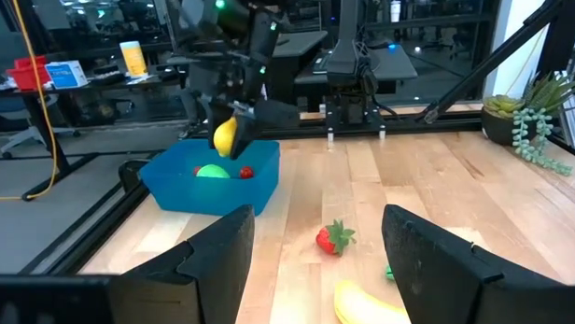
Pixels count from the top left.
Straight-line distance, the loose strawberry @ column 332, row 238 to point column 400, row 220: 10 in.
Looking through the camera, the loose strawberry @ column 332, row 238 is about 13 in away.
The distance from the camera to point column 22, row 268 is 60 in.
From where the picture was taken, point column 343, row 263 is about 13 in away.
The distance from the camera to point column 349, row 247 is 14 in.
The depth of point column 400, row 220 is 4 in.
